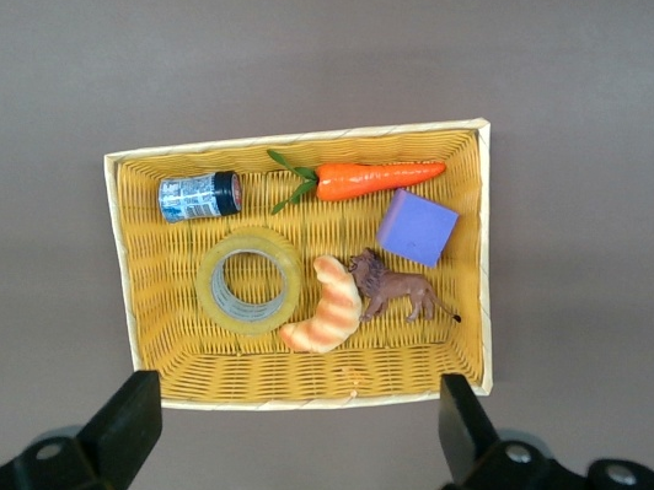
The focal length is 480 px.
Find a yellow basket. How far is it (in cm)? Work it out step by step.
Position in the image: (212, 369)
Opposite edges: (122, 285), (487, 257)
Size in pixels = √((487 − 122)² + (285 − 257)²) = 366 px
Physical size ≈ 38.0 cm
Distance = focal length × physical size ÷ size in pixels = 480 × 38.0 ÷ 366 = 49.8 cm
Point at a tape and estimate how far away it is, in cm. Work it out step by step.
Position in the image: (241, 317)
Opposite edges: (196, 281), (300, 281)
Size in pixels = 300 − 196 = 104 px
Physical size ≈ 11.2 cm
Distance = focal length × physical size ÷ size in pixels = 480 × 11.2 ÷ 104 = 51.7 cm
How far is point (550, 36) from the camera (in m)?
0.52
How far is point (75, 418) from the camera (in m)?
0.58
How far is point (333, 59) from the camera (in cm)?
52.3
